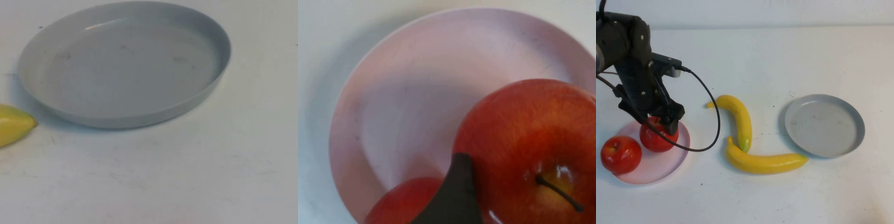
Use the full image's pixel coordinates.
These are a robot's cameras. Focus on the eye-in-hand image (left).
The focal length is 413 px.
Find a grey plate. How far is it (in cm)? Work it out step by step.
Location: (125, 64)
Edge pixels: (17, 65), (226, 65)
Span in pixels = 226 - 17 = 209 px
Actual span: about 18.0 cm
Distance = focal length * actual span / span in pixels = 413 * 18.0 / 209 = 35.6 cm
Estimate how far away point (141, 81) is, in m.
0.362
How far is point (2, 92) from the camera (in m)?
0.354
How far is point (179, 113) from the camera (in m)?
0.326
